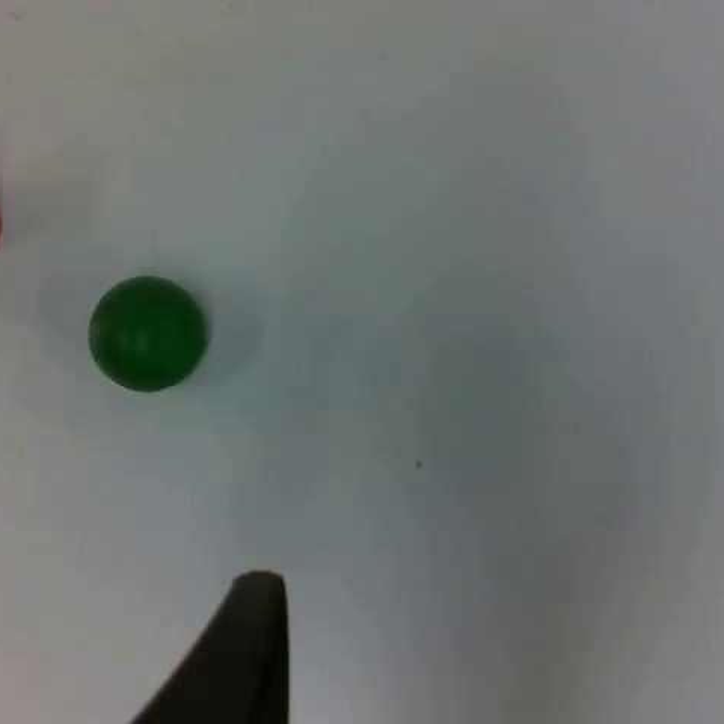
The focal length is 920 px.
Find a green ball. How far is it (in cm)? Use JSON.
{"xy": [150, 331], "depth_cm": 33.9}
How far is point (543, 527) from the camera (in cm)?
35.6
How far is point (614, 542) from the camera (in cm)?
35.5
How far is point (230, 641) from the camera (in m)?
0.096
